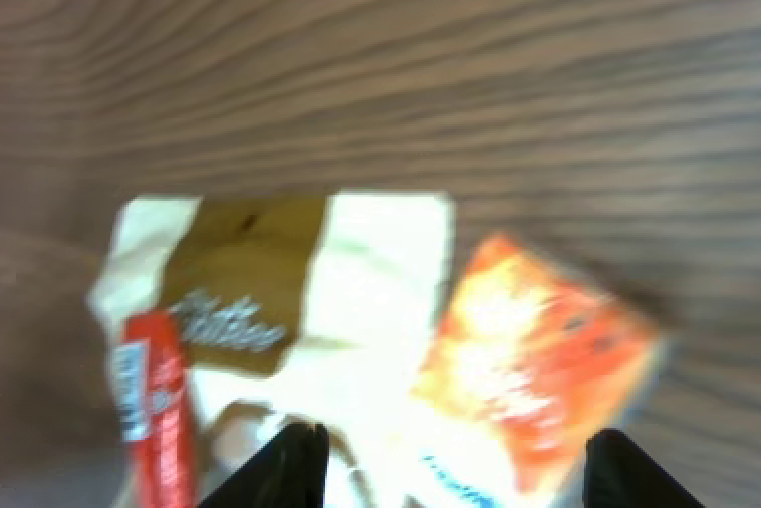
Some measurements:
1. Which way is the tan-and-brown snack pouch at [294, 280] from the gripper, left or right?
To reach the tan-and-brown snack pouch at [294, 280], the hand has to go left.
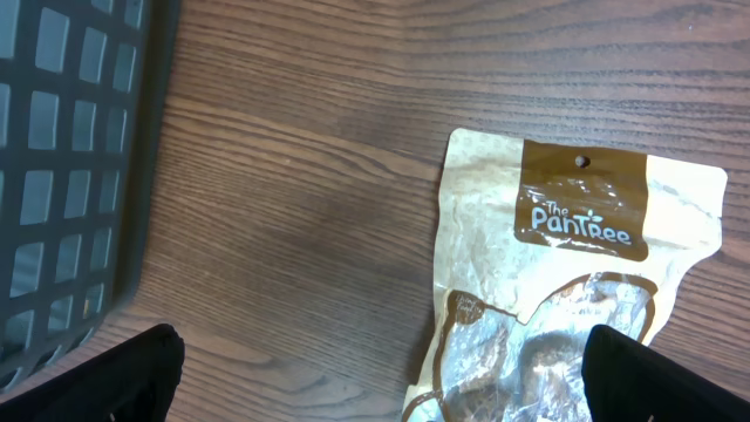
2. Which way is the tan-and-brown snack pouch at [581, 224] from the gripper, left or right?
To reach the tan-and-brown snack pouch, the hand has to go right.
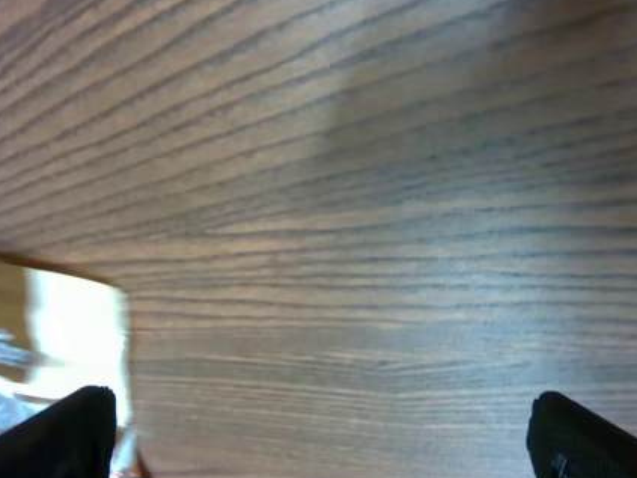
3. Which way is the tan-and-brown snack pouch from the gripper, left or right?
To reach the tan-and-brown snack pouch, the hand has to go left.
